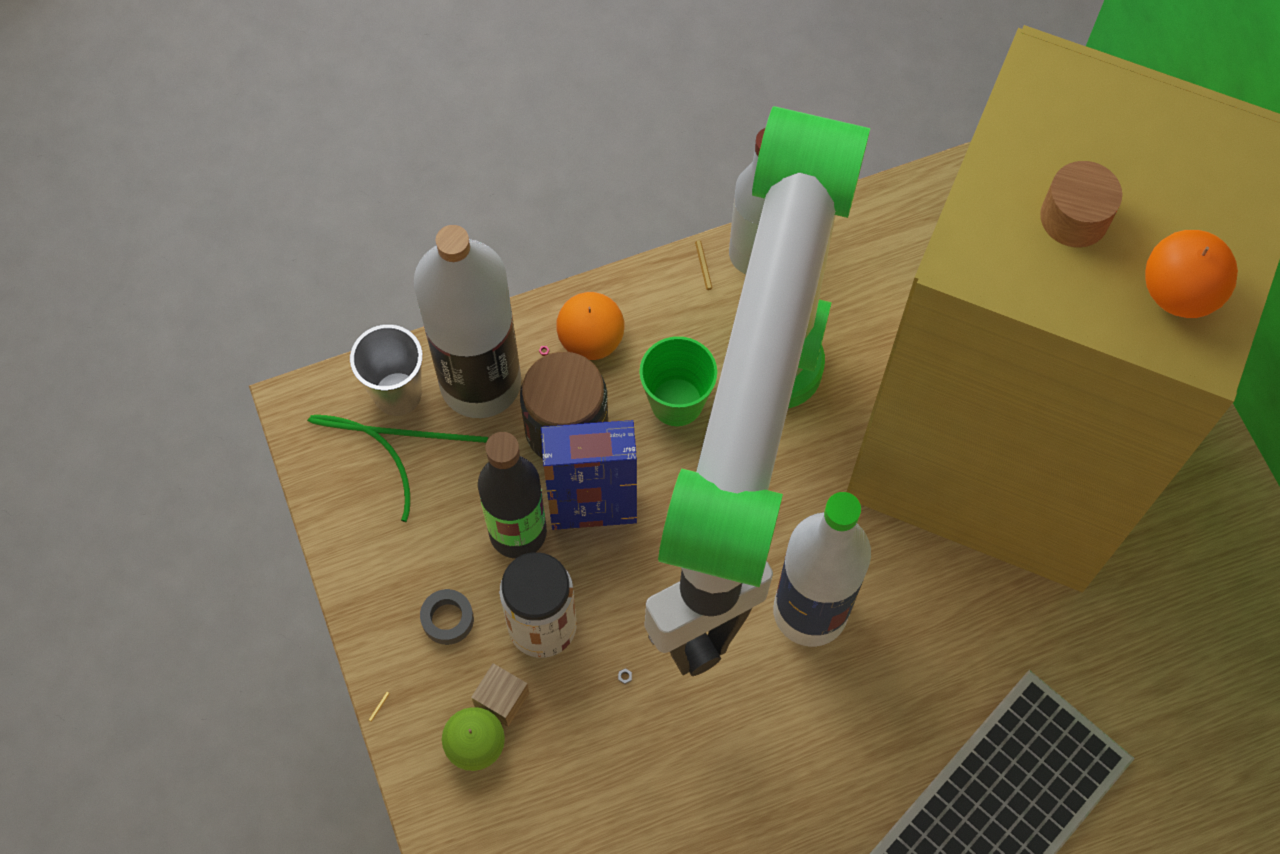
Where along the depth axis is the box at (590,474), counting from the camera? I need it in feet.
The depth is 5.5 feet.
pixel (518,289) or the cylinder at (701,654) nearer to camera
Looks like the cylinder at (701,654).
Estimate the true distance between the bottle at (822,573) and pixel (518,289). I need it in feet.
It comes to 4.3 feet.
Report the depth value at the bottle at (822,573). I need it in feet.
Its depth is about 5.1 feet.
